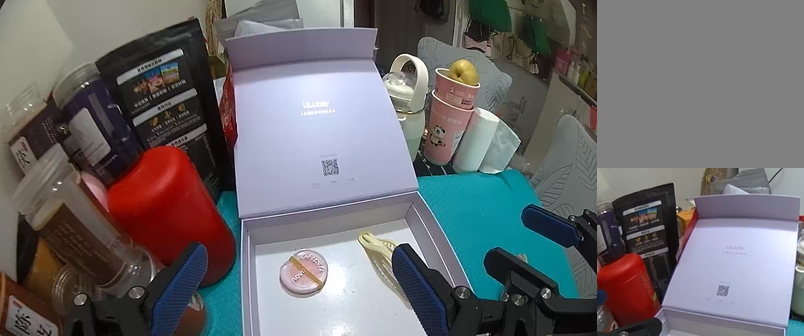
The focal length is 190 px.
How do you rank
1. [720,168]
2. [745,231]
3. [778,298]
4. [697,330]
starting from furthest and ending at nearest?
[720,168] → [745,231] → [697,330] → [778,298]

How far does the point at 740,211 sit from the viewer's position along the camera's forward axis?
38.6 cm

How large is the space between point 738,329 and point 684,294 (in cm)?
11.4

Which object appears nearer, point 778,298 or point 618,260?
point 778,298

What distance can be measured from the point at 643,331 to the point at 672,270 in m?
0.29

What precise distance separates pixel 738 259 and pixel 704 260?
64mm

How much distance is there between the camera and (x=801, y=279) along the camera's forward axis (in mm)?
289

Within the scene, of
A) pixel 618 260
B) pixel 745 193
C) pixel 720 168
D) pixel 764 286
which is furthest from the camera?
pixel 720 168

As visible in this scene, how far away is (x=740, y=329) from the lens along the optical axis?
0.26 meters

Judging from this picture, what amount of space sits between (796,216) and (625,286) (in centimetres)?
34.2

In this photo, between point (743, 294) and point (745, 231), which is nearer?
point (743, 294)

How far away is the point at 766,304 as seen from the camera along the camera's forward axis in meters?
0.26

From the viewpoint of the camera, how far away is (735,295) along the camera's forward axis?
0.28 metres

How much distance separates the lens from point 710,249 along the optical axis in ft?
1.19

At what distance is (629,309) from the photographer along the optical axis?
0.31 meters

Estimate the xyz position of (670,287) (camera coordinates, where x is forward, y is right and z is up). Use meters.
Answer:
(0.345, -0.058, -0.064)

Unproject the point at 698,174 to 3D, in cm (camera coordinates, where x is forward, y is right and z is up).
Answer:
(79.7, -2.9, 35.7)

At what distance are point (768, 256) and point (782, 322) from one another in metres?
0.12

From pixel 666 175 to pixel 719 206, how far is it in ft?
1.17

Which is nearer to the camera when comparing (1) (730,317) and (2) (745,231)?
(1) (730,317)

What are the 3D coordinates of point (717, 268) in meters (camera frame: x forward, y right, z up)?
(0.330, 0.030, -0.030)

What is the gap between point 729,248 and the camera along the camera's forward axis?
348mm

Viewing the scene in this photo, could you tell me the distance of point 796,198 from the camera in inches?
12.23
